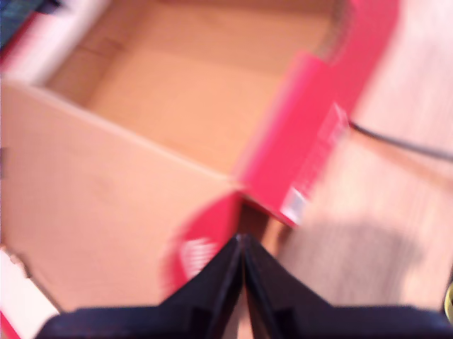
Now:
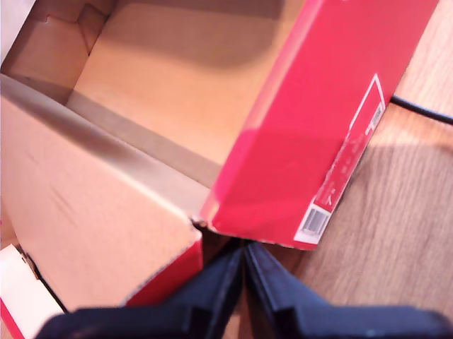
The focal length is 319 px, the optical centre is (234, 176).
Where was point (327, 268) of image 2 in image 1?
[299, 243]
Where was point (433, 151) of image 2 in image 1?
[375, 164]
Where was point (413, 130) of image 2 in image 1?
[362, 150]
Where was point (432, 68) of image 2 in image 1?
[376, 112]
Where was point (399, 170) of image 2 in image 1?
[352, 176]
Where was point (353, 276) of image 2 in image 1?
[318, 248]
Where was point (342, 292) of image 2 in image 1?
[309, 260]
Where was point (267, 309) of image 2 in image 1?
on the gripper
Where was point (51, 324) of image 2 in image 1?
on the gripper
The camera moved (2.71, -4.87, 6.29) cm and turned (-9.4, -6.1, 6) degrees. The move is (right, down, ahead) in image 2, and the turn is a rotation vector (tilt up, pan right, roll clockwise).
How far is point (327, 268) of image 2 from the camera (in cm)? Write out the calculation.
Same point in image 1: (299, 243)
Lens distortion: small
Without the rotation = (299, 243) rotated by (9.4, 6.1, -6) degrees = (338, 182)
Parallax in y = 182 - 268 = -86 px
Pixels from centre = 182 - 176 = 6 px
Depth = (focal length * move down - pixels from centre * move ahead) / parallax = (319 * (-4.87) - 6 * 6.29) / (-86) = (-1553.53 - 37.74) / (-86) = -1591.27 / (-86) = 18.5 cm
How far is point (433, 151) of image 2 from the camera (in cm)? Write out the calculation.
Same point in image 1: (375, 164)
Lens distortion: small
Without the rotation = (375, 164) rotated by (9.4, 6.1, -6) degrees = (417, 91)
Parallax in y = 91 - 151 = -60 px
Pixels from centre = 91 - 176 = -85 px
Depth = (focal length * move down - pixels from centre * move ahead) / parallax = (319 * (-4.87) - (-85) * 6.29) / (-60) = (-1553.53 - (-534.65)) / (-60) = -1018.88 / (-60) = 17.0 cm
